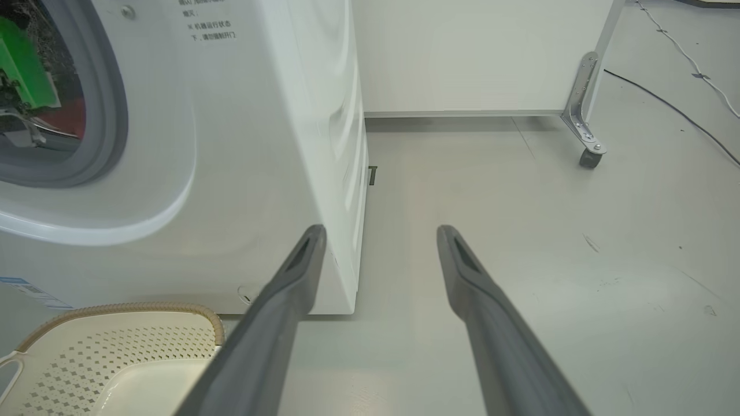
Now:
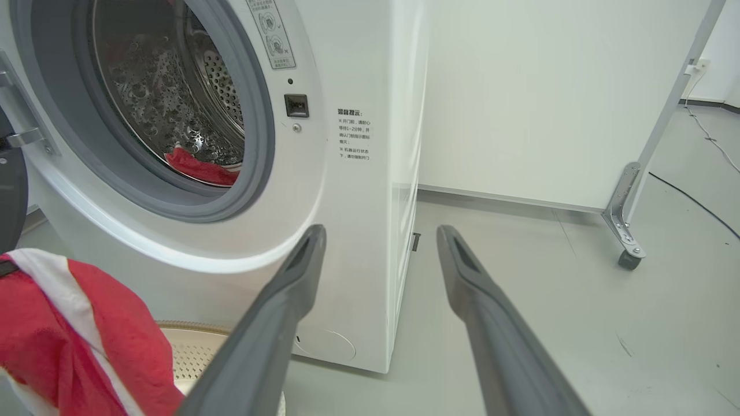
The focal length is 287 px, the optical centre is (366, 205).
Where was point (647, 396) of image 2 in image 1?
[616, 288]
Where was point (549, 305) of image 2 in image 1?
[514, 216]
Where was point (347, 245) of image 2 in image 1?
[256, 179]
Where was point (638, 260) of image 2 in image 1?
[599, 156]
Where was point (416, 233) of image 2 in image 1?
[372, 166]
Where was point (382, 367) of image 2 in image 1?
[346, 309]
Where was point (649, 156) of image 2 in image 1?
[605, 47]
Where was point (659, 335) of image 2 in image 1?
[624, 227]
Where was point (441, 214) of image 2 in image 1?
[396, 143]
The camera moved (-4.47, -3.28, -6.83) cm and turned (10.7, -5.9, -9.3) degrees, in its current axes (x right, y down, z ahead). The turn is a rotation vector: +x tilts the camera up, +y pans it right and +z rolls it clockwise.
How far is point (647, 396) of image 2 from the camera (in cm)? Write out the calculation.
In image 1: (616, 288)
Lens distortion: too large to triangulate
Depth by eye ≈ 44.9 cm
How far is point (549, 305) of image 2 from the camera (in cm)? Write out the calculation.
In image 1: (514, 216)
Lens distortion: small
With the camera's turn undone = (514, 216) rotated by (-10.7, 5.9, 9.3) degrees = (551, 302)
Disparity in y = 302 - 305 = -3 px, too small to triangulate
Depth by eye ≈ 61.2 cm
